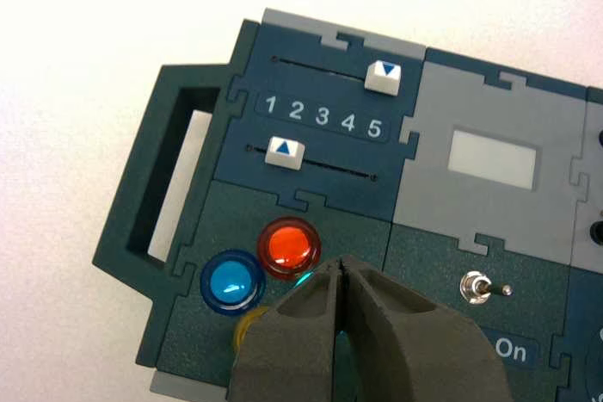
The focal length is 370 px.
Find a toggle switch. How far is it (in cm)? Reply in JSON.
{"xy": [478, 288], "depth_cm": 19.1}
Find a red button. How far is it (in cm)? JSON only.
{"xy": [289, 246], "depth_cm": 18.8}
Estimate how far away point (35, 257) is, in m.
0.27
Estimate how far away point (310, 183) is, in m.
0.20
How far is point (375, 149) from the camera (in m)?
0.21
